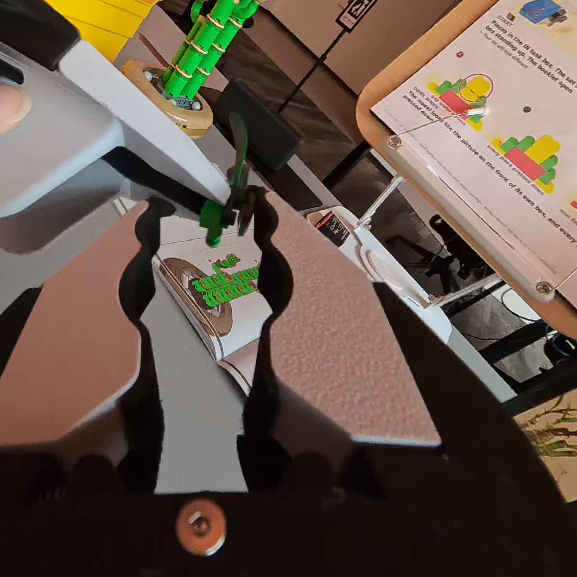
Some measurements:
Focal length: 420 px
The scene depth at the spot at x=260, y=91 is 362.4 cm.
The distance from the camera to the part-built green bamboo model near x=217, y=37 is 35.2 cm.
The depth of the wooden board near x=428, y=39 is 45.9 cm.
As far as I can tell, the spot at x=437, y=105 is 45.7 cm from the camera.
The spot at x=365, y=311 lies at roughly 9.3 cm from the camera.
The distance from the camera to the spot at x=480, y=224 comes out to 43.5 cm.
In this image, the depth of the spot at x=173, y=14 is roughly 309.1 cm.
